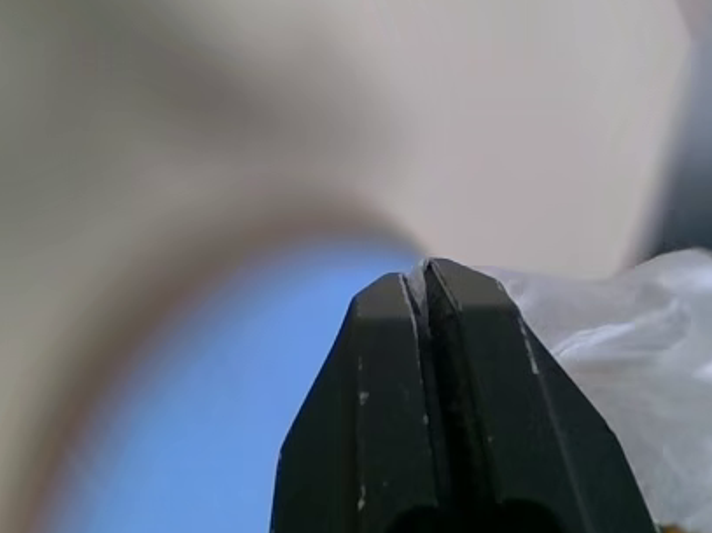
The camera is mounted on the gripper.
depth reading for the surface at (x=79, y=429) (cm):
16.7
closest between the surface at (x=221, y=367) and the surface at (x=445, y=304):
surface at (x=445, y=304)
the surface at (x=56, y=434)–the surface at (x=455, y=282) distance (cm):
12.2
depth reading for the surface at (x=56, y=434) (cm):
16.5
